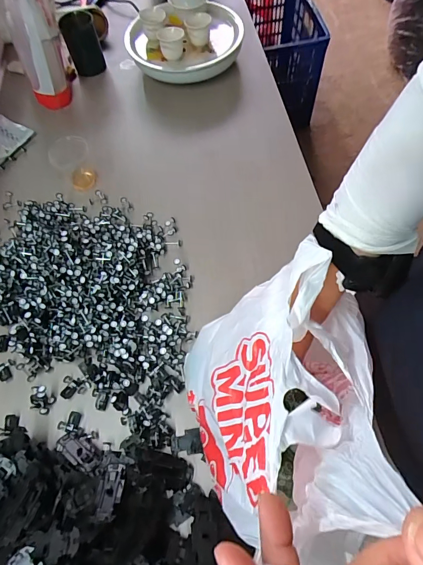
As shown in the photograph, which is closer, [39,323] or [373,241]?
[373,241]

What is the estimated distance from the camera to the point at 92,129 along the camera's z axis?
0.77 metres

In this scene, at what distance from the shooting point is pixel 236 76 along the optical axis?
0.79 metres

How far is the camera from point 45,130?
755 mm

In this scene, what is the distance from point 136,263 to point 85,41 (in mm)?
570

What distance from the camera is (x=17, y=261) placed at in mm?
550

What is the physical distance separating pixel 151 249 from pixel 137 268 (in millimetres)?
48

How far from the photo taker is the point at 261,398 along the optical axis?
0.29 metres

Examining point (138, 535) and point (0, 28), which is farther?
point (0, 28)

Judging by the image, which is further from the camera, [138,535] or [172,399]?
[172,399]

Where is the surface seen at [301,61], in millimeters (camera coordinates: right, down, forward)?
(340, -834, 1387)

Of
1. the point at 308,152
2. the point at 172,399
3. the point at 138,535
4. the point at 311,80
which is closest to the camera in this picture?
the point at 138,535

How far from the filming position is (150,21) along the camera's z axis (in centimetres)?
78.7

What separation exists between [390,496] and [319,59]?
1.58 metres

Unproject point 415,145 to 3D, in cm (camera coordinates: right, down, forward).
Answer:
(15.6, -10.5, 28.1)

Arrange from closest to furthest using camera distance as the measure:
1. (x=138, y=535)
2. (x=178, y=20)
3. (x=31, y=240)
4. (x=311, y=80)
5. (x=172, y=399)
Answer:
(x=138, y=535), (x=172, y=399), (x=31, y=240), (x=178, y=20), (x=311, y=80)

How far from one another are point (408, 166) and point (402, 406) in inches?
7.50

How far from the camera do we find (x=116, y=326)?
1.679 ft

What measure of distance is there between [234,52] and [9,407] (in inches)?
29.67

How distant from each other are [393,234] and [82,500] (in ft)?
1.40

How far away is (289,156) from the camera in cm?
69.1

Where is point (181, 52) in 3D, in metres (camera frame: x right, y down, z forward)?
(-0.061, -0.464, 0.742)

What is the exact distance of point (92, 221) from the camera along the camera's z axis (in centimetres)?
63.6
